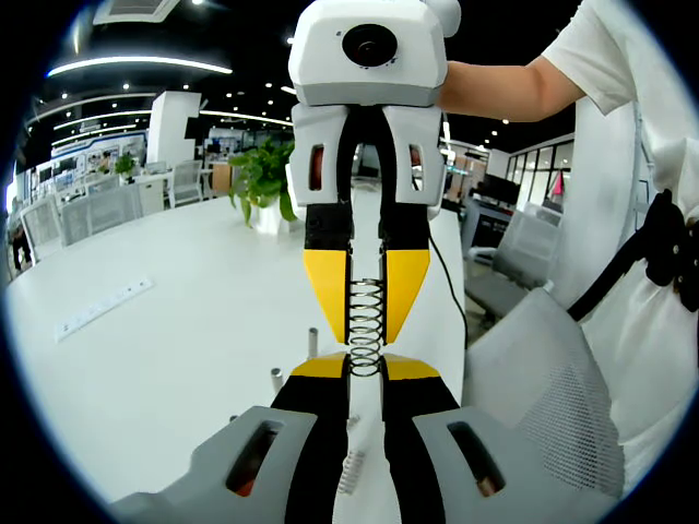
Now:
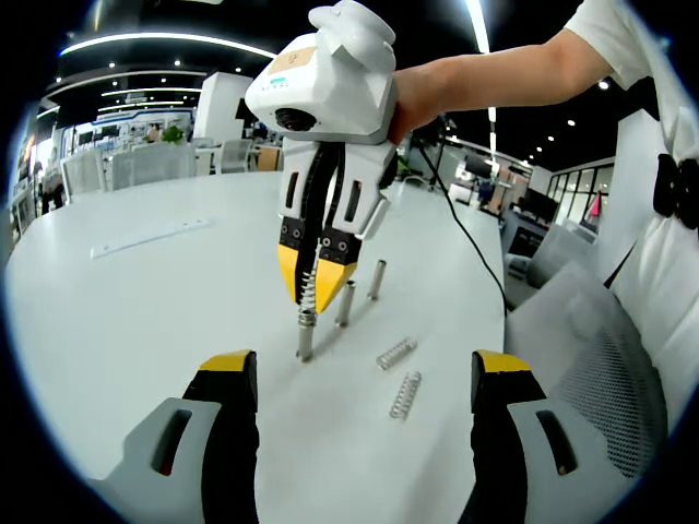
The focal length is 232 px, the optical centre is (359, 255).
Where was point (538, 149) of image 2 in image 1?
[494, 132]
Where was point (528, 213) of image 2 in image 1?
[488, 199]
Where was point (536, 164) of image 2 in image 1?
[493, 147]
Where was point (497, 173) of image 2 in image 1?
[453, 160]
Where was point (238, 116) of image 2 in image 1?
[187, 136]
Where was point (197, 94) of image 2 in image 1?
[148, 115]
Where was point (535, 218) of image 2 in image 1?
[497, 203]
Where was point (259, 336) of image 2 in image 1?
[209, 423]
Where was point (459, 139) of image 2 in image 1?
hidden
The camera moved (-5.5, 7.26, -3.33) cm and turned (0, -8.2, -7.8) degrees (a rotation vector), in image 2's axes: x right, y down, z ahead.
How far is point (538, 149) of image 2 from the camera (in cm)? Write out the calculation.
Match in image 1: (494, 132)
Lens distortion: too large to triangulate
Depth ≈ 416.8 cm
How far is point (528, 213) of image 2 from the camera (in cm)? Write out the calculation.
Match in image 1: (488, 199)
Lens distortion: too large to triangulate
Depth ≈ 264.8 cm
